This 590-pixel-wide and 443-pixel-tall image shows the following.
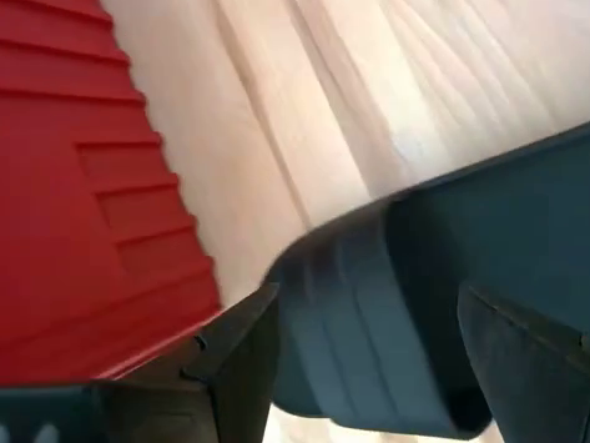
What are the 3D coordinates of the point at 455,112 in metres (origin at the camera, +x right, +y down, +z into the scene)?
(0.076, -0.051, 0.184)

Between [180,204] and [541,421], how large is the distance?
266 mm

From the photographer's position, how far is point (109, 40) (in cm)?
30.2

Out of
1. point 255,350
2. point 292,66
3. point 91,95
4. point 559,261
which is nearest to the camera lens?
point 255,350

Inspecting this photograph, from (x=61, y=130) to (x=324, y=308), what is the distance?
188 millimetres

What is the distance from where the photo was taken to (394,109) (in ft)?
0.657

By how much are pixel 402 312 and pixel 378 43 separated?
0.439ft

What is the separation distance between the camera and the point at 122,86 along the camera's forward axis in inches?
11.69

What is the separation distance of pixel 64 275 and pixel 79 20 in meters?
0.180

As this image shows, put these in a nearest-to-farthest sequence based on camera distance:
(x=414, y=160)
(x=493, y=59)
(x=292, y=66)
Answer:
(x=493, y=59) < (x=414, y=160) < (x=292, y=66)

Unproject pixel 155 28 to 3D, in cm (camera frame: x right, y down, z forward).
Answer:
(-9.5, -13.2, 28.5)

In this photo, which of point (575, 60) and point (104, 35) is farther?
point (104, 35)

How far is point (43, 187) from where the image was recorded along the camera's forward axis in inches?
8.93

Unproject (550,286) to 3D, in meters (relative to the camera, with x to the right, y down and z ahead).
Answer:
(0.102, 0.026, 0.150)

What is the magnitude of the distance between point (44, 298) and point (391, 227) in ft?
0.561

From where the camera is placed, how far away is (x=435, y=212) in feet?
0.570

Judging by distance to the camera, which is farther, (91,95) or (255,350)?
(91,95)

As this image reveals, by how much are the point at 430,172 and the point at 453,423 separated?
11.2cm

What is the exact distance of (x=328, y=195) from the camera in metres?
0.232

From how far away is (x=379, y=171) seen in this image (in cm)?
21.1

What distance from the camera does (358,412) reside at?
0.171m

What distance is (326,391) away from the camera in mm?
184

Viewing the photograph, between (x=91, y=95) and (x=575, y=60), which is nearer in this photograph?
(x=575, y=60)
